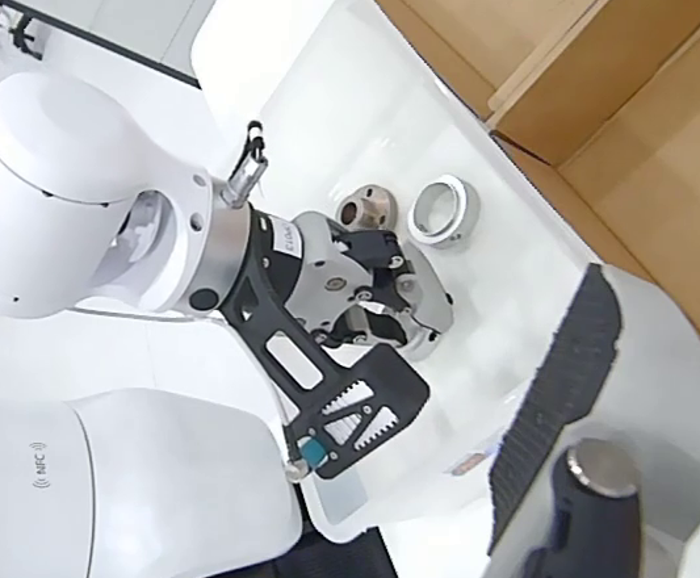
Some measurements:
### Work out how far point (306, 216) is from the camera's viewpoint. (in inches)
13.9 in

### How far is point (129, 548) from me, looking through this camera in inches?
17.3 in

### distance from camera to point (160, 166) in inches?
10.9 in

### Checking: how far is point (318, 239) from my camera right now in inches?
13.4 in

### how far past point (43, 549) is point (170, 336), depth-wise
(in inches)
71.3 in

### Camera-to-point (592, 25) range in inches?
12.7 in

